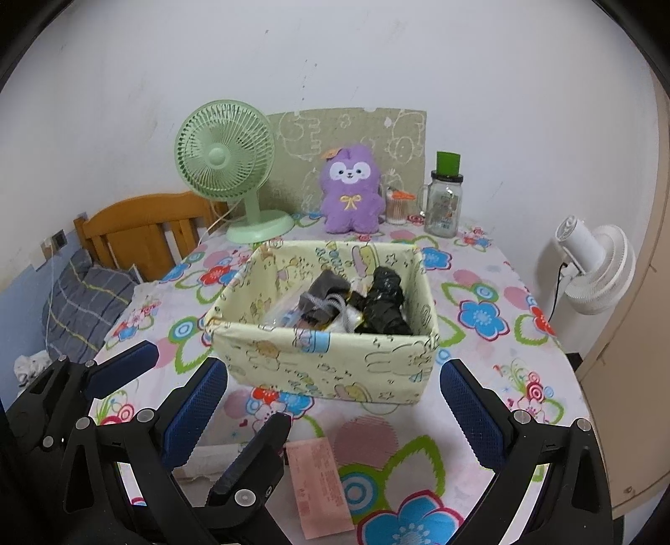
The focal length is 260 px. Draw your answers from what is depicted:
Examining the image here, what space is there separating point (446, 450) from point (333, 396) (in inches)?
4.81

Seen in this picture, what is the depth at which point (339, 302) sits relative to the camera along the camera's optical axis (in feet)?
0.815

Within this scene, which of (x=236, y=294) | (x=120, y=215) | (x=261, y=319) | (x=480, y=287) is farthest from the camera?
(x=120, y=215)

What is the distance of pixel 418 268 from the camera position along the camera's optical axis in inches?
10.23

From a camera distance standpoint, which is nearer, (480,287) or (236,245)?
(480,287)

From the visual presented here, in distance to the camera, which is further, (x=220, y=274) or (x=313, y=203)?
(x=313, y=203)

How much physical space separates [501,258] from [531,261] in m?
0.368

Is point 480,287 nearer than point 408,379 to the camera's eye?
No

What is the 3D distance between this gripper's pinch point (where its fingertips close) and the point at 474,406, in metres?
0.073

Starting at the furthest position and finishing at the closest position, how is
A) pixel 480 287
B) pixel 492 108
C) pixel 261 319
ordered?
pixel 492 108, pixel 480 287, pixel 261 319

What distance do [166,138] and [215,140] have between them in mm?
408

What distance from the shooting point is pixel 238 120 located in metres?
0.375

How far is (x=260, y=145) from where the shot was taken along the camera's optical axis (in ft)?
1.368

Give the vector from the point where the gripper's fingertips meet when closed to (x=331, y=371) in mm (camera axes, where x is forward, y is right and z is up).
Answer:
(76, -2, -33)

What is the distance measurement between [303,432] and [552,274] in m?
0.931

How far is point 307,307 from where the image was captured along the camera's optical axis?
0.832ft

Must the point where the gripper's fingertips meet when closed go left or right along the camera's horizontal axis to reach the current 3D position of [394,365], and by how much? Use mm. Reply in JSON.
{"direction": "right", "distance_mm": 46}

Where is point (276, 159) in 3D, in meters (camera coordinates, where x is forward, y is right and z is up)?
(0.617, -0.150, 0.339)

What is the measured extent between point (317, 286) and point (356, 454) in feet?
0.540

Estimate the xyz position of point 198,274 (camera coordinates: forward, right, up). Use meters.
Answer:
(0.462, -0.266, 0.025)

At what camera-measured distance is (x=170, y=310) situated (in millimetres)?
373

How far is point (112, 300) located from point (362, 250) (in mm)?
918

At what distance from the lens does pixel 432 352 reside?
0.583 feet

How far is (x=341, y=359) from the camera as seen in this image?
0.192 metres

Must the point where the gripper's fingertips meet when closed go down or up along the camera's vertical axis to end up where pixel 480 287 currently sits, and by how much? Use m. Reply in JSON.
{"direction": "up", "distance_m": 0.036}

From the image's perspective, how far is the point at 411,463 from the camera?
0.181m

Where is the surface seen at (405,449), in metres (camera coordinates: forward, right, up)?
(0.193, 0.065, -0.145)
